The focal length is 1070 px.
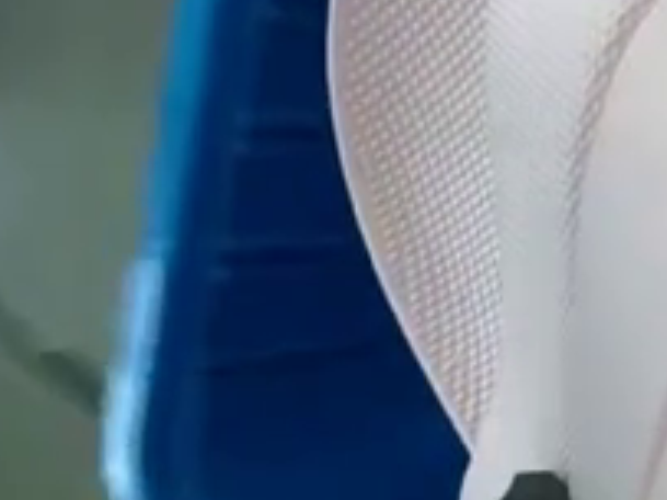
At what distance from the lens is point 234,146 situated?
263mm

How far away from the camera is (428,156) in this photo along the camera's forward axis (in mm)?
143

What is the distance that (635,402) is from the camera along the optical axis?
8.6cm

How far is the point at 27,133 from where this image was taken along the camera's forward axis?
2366 mm

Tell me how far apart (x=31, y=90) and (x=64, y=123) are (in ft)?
0.44

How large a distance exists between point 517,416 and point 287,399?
18.9 centimetres

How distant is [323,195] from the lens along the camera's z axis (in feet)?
0.94

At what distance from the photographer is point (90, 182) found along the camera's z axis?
2.22 meters

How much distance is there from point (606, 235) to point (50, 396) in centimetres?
240.6

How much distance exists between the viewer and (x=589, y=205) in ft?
0.34

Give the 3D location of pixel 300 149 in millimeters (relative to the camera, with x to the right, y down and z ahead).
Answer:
(-7, -25, 274)

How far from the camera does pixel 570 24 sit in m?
0.11

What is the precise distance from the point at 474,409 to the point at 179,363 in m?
0.15

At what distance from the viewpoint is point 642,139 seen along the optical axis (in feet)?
0.32

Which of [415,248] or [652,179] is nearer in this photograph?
[652,179]

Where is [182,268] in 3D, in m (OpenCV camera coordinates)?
(-0.036, 0.005, 0.272)

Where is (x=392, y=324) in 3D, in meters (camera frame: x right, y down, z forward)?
(0.019, 0.023, 0.326)

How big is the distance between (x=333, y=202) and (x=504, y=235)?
163mm

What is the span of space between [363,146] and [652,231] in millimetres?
66
